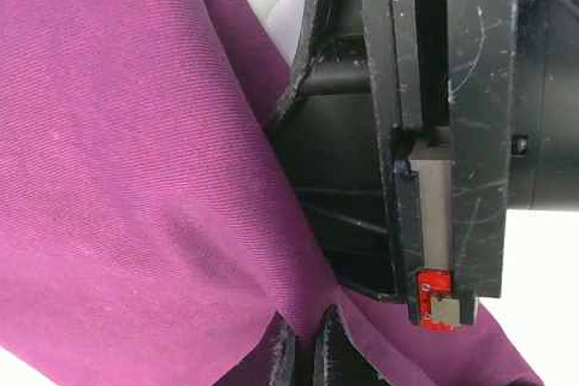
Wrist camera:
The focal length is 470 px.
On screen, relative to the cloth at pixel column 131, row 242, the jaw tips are lower.
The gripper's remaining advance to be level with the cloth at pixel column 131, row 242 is 2 cm.
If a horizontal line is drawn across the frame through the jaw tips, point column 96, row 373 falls below it.
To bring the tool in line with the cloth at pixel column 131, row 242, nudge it left.
